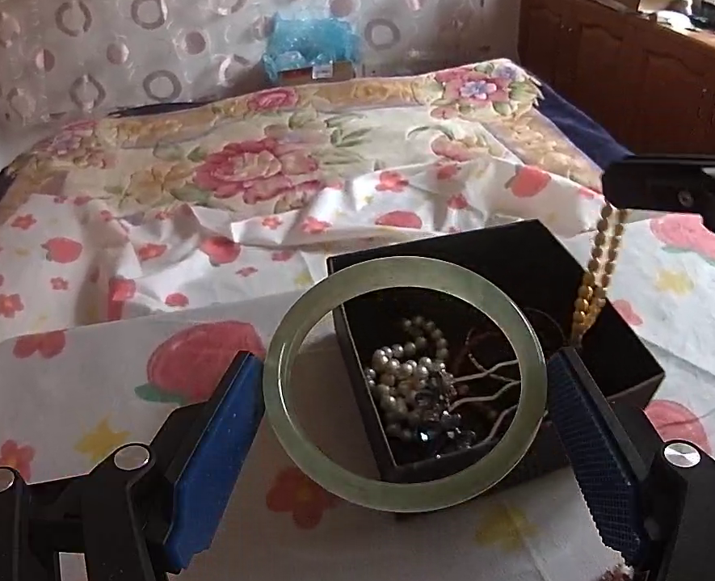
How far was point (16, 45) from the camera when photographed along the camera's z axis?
58.33 inches

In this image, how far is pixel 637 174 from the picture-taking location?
0.152 m

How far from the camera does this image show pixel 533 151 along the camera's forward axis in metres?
1.027

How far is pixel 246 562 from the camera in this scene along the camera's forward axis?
198 millimetres

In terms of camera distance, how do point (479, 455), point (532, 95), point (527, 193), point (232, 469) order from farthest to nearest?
point (532, 95), point (527, 193), point (479, 455), point (232, 469)

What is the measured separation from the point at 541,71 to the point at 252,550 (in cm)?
221.2

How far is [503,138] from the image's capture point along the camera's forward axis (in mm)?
1083

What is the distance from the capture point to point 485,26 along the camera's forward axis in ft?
6.320

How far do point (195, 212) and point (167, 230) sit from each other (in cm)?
6.1

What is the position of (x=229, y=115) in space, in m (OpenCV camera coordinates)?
(-0.344, -0.446, 1.215)

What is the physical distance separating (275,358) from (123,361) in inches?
8.03

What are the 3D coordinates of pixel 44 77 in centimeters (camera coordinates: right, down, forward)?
(-131.4, -80.9, 161.0)

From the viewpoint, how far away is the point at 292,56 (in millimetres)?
1795

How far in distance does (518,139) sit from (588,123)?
22.7 centimetres

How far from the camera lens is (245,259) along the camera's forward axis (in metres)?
0.780

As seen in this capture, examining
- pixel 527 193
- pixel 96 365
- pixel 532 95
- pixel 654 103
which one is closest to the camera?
pixel 96 365

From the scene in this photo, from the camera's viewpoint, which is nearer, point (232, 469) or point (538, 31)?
point (232, 469)

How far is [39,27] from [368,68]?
4.647ft

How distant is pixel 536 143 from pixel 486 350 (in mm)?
941

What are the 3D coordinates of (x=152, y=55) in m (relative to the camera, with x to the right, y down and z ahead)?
(-0.841, -0.899, 1.698)

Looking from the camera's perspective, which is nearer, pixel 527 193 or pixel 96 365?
pixel 96 365

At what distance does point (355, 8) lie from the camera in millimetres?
1795

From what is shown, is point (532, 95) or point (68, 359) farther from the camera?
point (532, 95)
